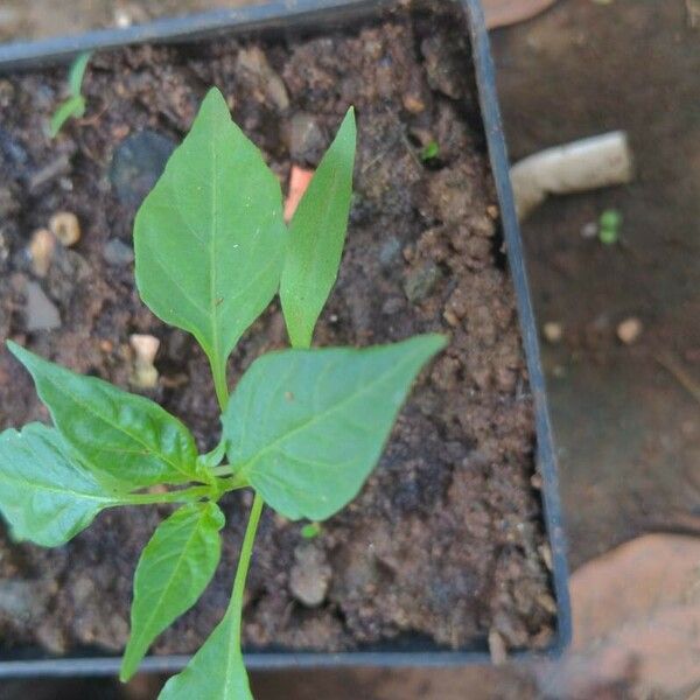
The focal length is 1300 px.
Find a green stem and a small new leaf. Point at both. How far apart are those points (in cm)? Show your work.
Green stem: at (244, 567), depth ≈ 18.0 cm
Small new leaf: at (211, 236), depth ≈ 17.0 cm
Offset across the image ≈ 4.5 cm
Depth offset = 18.0 − 17.0 = 1.0 cm
Distance = √(offset across the image² + depth offset²) = √(4.5² + 1.0²) = 4.6 cm
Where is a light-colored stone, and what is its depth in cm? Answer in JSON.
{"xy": [309, 576], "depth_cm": 20.3}
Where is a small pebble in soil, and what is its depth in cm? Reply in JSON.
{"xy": [139, 165], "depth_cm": 20.5}
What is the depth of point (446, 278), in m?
0.197
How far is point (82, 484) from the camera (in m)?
0.173
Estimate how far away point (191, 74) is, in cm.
20.5
